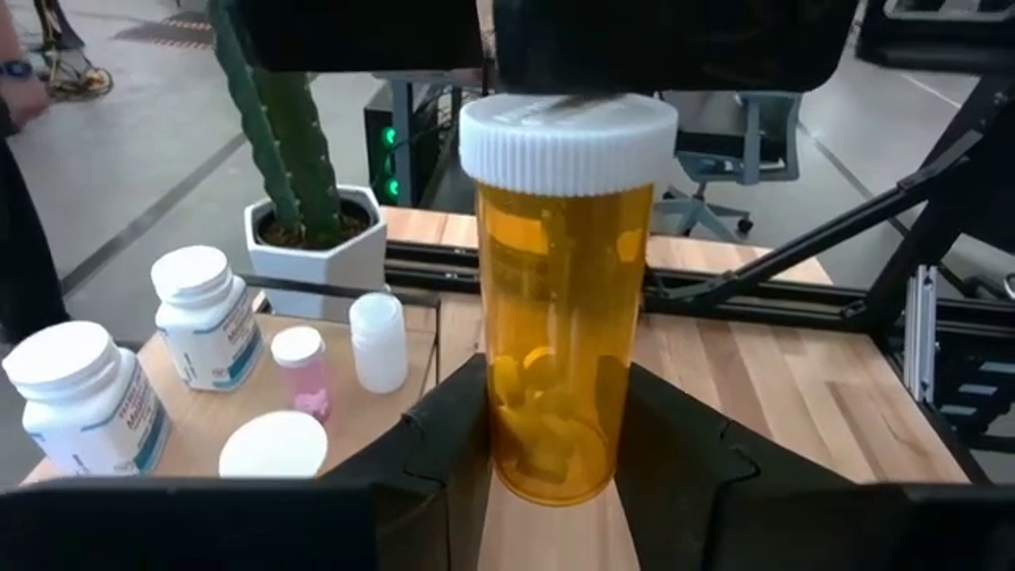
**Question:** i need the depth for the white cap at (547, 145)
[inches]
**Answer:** Around 2.5 in.

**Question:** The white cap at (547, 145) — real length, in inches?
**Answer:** Looks like 1.1 in.

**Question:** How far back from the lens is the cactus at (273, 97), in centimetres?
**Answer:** 42.5 cm from the camera.

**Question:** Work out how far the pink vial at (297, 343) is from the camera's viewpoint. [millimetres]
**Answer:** About 291 mm.

